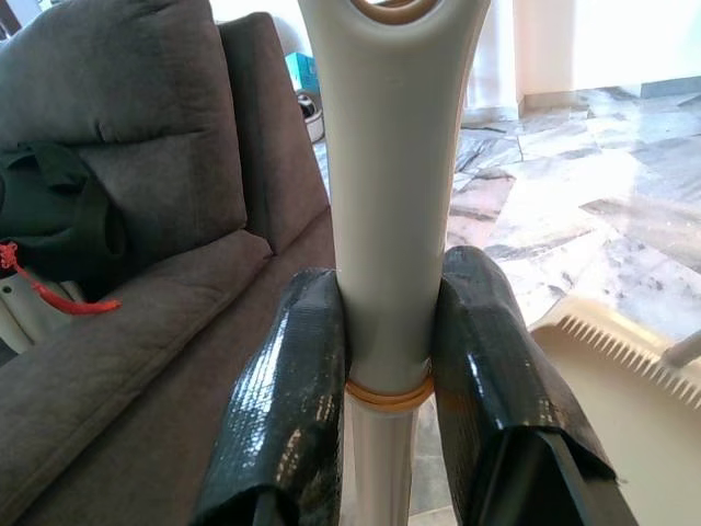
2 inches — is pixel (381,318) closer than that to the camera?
Nope

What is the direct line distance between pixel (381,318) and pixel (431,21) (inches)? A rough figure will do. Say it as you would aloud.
Two inches

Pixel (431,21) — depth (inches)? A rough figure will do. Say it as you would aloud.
Two inches

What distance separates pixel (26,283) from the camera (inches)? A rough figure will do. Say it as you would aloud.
Twenty-six inches

